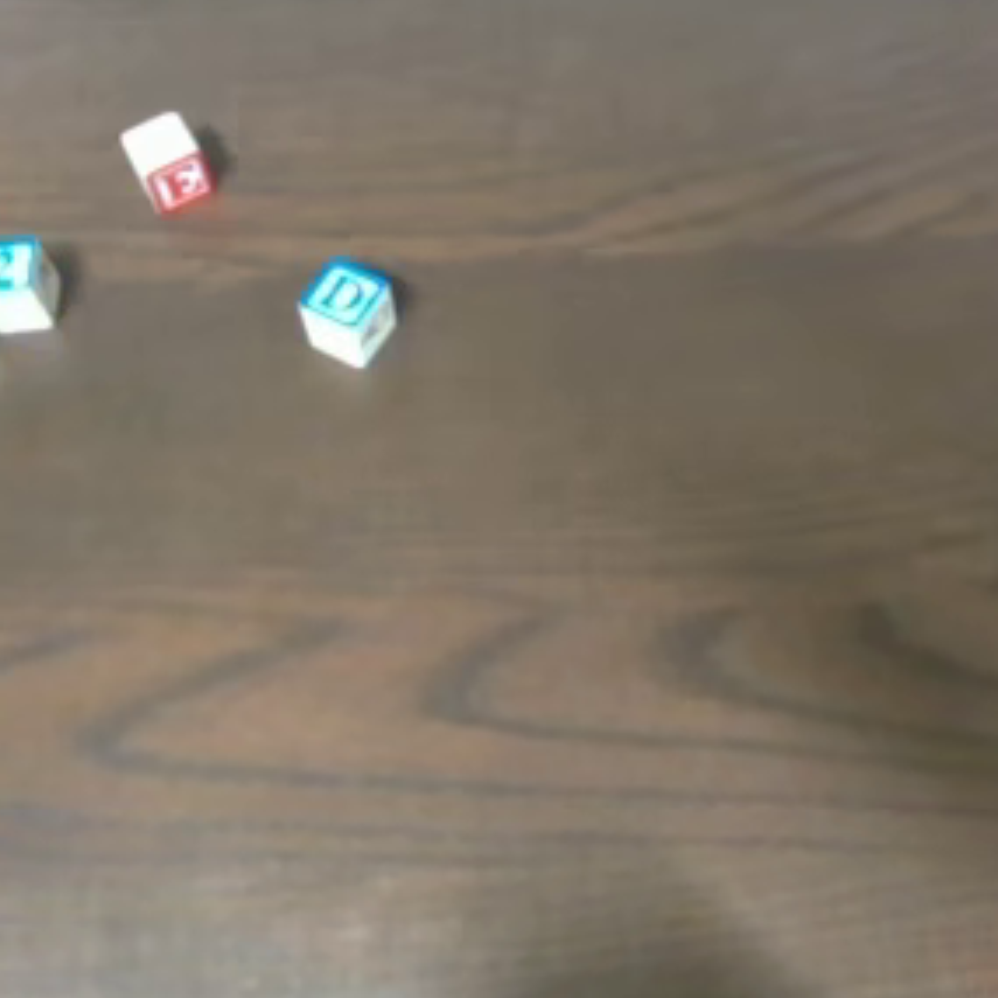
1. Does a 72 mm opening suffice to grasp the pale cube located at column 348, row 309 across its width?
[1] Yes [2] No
[1]
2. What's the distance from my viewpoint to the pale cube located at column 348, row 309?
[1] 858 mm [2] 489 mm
[2]
